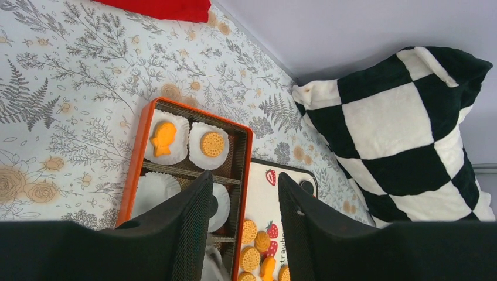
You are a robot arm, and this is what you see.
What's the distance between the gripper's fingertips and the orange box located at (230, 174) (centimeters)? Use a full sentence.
From the end effector fingertips to the orange box located at (230, 174) it is 36.4 cm.

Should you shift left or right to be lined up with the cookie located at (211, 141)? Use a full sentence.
The lateral correction needed for the cookie located at (211, 141) is to the left.

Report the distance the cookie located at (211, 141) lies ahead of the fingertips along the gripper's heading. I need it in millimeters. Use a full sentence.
For the fingertips to be even with the cookie located at (211, 141), the arm must advance 231 mm.

